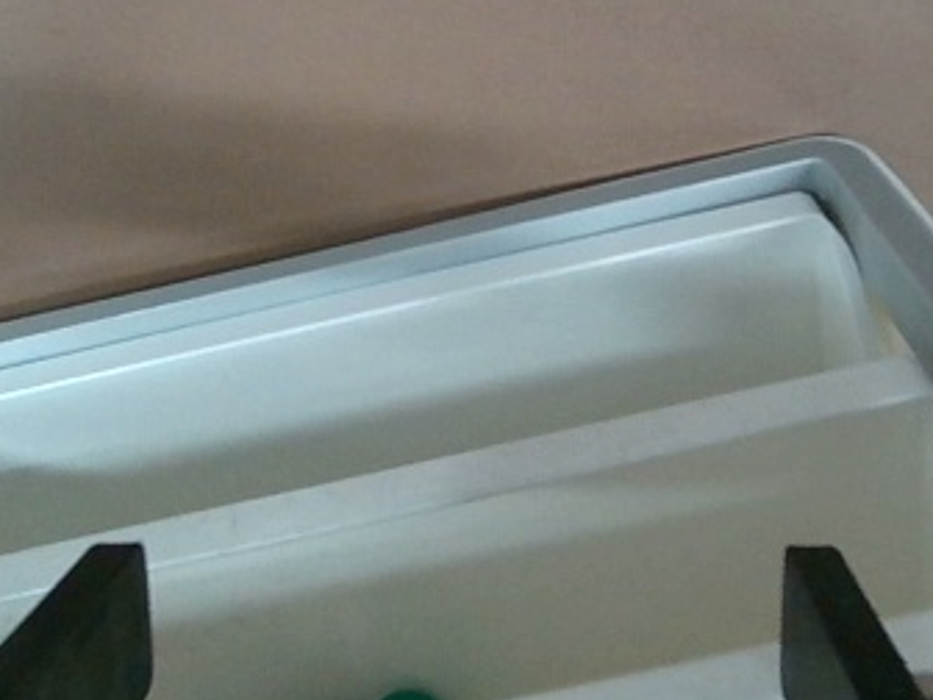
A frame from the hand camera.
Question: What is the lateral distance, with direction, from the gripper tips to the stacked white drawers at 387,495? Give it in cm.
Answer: I'd say 1.9 centimeters left.

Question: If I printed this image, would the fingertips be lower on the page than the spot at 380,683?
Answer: No.

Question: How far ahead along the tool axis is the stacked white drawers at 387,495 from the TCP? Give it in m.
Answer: Something like 0.048 meters.

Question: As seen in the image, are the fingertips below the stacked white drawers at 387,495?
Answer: Yes.

